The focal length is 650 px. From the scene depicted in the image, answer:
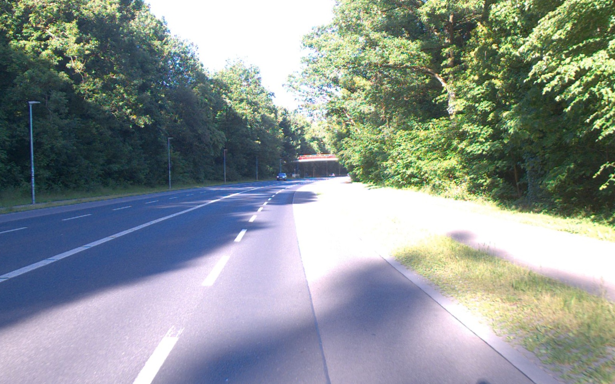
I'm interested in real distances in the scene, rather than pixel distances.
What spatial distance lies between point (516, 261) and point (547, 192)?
12107 millimetres

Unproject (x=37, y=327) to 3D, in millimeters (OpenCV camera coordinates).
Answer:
(-2728, 1301, 6545)

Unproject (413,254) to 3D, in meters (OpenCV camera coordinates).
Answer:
(2.07, 1.16, 12.75)

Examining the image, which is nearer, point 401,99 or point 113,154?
point 401,99

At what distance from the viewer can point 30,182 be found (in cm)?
4205

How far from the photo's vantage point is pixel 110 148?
59.3 meters

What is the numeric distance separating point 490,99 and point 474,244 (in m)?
15.6

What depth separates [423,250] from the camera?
13201 millimetres

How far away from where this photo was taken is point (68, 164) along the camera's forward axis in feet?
155

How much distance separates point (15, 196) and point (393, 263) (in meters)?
31.6

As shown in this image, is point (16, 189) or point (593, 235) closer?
point (593, 235)

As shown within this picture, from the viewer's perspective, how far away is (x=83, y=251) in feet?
41.9

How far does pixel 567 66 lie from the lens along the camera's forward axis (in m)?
14.3

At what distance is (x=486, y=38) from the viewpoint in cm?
2579

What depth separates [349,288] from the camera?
29.3 feet

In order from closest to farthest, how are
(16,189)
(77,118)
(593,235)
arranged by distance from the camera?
(593,235)
(16,189)
(77,118)

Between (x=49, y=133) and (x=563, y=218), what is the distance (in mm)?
31377

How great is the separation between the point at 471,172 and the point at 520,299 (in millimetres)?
27399

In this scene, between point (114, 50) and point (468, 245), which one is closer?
point (468, 245)

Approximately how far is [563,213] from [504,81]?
20.2ft

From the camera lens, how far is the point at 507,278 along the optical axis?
939 centimetres

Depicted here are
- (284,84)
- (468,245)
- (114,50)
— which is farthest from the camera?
(284,84)

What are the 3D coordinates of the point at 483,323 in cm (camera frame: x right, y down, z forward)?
(186, 133, 697)
